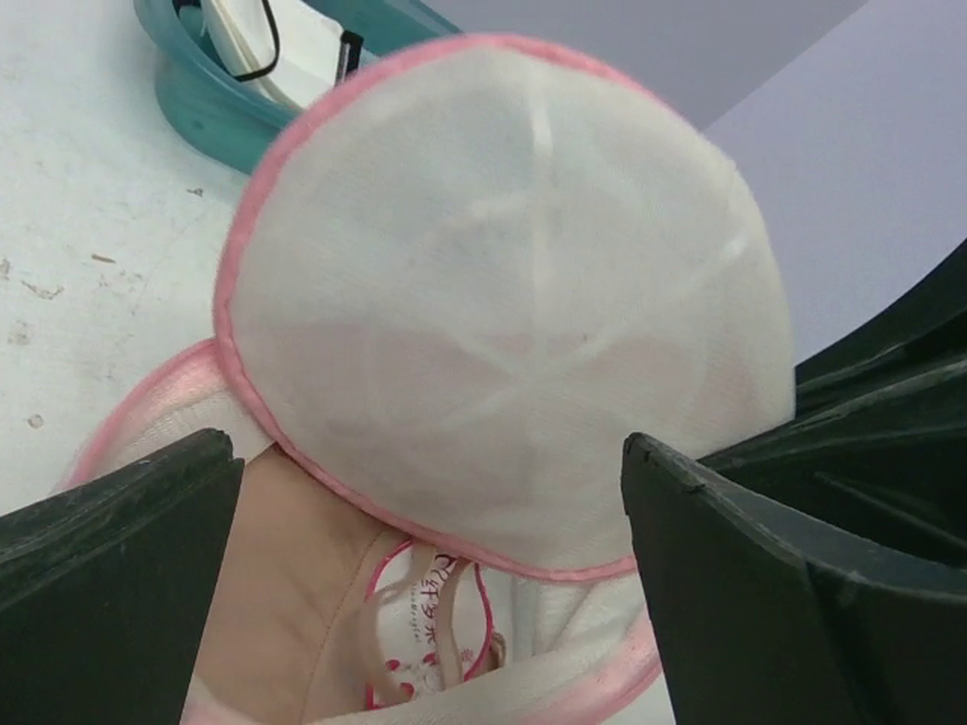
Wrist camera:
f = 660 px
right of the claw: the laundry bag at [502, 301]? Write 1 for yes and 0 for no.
1
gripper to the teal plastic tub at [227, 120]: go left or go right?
left
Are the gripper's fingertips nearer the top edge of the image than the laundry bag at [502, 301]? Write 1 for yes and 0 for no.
0
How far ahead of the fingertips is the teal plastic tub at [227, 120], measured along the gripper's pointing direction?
0.317 meters
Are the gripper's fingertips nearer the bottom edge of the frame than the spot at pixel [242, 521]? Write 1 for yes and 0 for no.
0
